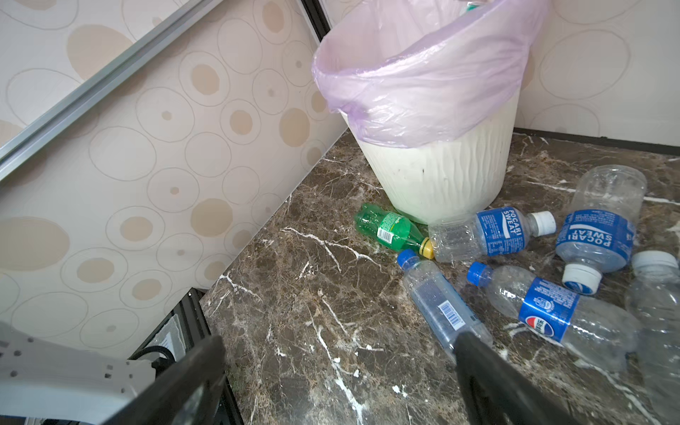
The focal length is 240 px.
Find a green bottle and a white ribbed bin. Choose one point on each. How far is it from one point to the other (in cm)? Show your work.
Green bottle: pixel (390, 227), depth ≈ 41.4 cm
White ribbed bin: pixel (441, 176), depth ≈ 33.2 cm
Gap in the image plane ≈ 9.1 cm
Depth gap = 41.4 - 33.2 = 8.2 cm
Straight-line distance = √(gap in the image plane² + depth gap²) = √(9.1² + 8.2²) = 12.2 cm
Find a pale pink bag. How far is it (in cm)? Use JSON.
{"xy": [423, 84], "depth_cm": 22.4}
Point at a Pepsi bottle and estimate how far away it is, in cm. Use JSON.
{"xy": [548, 309], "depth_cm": 26.4}
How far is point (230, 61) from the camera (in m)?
0.556
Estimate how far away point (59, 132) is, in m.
0.405
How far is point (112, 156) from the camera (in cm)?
47.9
